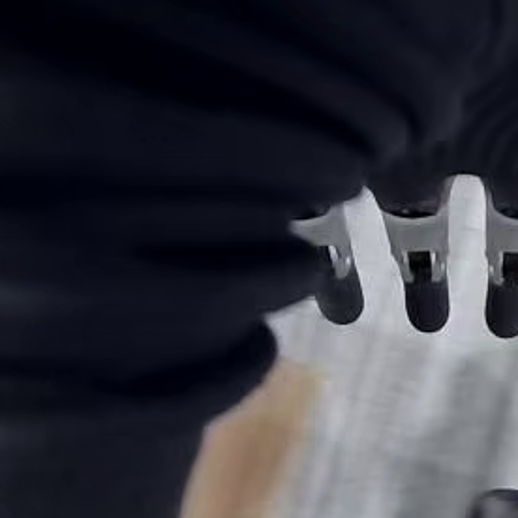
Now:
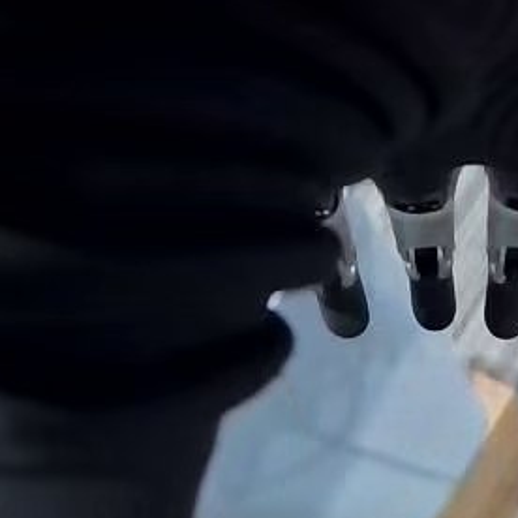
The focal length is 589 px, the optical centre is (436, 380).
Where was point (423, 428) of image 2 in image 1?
hidden
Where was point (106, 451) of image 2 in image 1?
on the gripper
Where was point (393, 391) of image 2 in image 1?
hidden
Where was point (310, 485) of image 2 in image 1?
out of view
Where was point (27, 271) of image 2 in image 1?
on the gripper
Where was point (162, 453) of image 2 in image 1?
on the gripper
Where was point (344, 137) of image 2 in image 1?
on the gripper
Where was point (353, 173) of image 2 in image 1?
on the gripper
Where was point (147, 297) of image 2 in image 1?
on the gripper
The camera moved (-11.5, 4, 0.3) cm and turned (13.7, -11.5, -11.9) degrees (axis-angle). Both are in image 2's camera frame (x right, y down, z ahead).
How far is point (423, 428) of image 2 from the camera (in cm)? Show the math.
Same point in image 1: hidden, so can't triangulate
Depth by eye ≈ 39.8 cm
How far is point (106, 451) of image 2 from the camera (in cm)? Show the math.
Same point in image 1: it moves with the camera, so can't triangulate
Depth by eye ≈ 6.0 cm
